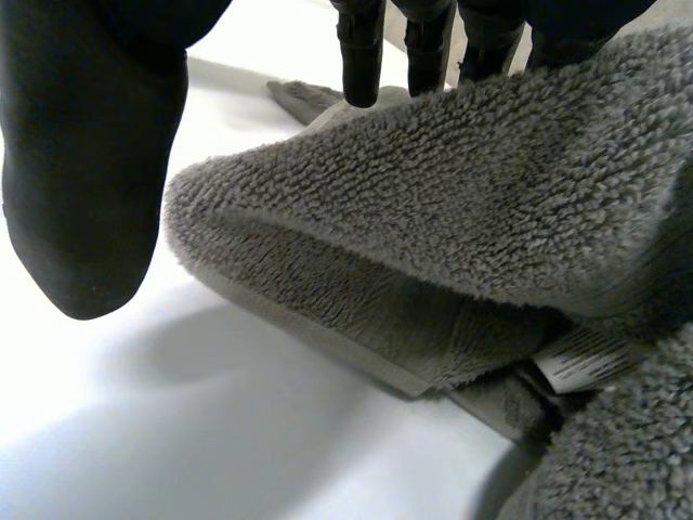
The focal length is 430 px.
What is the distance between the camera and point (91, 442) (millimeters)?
Roughly 140 mm from the viewpoint.

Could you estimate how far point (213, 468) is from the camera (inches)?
Roughly 6 in.

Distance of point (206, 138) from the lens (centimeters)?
Looks like 29 cm.

